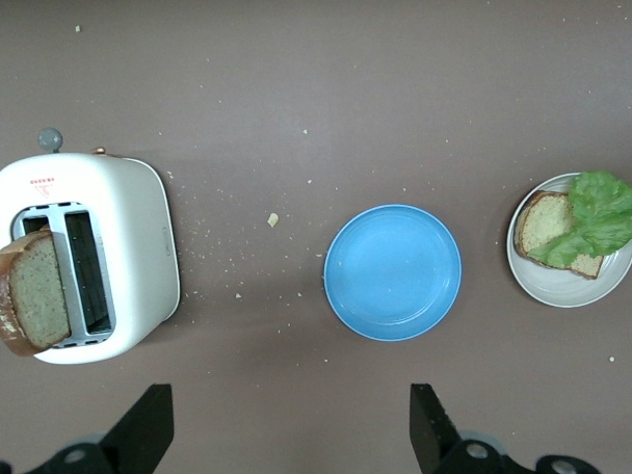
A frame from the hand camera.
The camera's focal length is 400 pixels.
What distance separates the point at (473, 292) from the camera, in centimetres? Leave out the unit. 61
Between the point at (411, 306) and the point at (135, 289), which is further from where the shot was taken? point at (411, 306)
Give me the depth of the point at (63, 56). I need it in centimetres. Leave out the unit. 54
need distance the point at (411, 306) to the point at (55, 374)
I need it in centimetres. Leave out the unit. 54
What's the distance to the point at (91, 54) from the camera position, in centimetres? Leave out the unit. 55
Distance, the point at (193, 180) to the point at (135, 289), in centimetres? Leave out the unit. 20
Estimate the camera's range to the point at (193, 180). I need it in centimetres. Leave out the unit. 57
